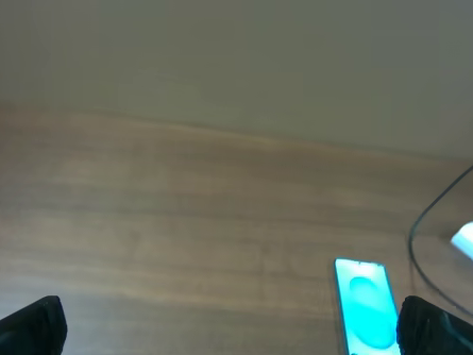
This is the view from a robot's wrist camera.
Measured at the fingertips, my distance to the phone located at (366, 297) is 37.8 centimetres.
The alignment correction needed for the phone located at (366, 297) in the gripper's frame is 16.1 centimetres to the right and 23.0 centimetres down.
